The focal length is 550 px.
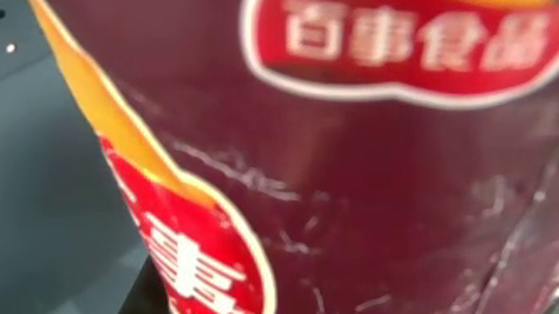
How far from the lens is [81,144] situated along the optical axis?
0.31m

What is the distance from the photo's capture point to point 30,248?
26.6 cm

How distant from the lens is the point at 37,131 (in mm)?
314

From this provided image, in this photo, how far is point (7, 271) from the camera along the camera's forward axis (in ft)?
0.84

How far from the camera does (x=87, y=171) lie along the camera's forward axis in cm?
30.2

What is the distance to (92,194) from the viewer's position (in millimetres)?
291

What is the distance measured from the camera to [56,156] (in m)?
0.30

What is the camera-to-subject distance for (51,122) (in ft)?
1.05
